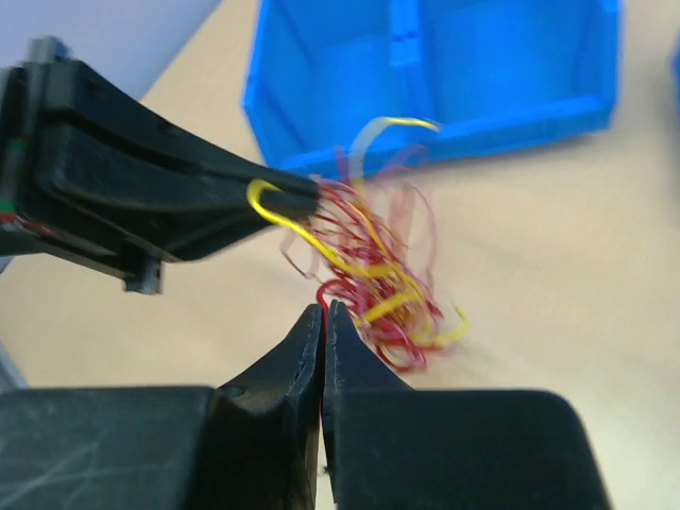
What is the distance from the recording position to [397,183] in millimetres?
423

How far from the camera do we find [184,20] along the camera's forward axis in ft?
2.283

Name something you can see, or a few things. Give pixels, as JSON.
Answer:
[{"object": "red cable", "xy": [338, 291]}]

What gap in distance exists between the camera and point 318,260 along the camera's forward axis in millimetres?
420

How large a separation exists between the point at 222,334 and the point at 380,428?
0.416 m

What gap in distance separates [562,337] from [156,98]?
62.6 cm

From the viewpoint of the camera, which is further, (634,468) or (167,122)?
(634,468)

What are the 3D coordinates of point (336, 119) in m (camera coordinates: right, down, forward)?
(-0.007, -0.158, 0.478)

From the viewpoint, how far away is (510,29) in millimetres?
443

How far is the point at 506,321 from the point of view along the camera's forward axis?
335 mm

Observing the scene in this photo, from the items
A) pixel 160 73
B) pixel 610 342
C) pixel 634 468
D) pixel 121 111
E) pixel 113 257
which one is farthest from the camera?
pixel 160 73

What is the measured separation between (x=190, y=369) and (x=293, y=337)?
0.355 m

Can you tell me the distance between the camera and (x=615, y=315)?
0.310 m

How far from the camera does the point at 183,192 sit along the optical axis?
0.177 meters

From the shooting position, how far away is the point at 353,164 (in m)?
0.402

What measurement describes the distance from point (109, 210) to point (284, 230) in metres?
0.285

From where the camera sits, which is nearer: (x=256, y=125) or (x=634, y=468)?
(x=634, y=468)

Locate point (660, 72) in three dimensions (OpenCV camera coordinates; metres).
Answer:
(0.285, -0.166, 0.371)
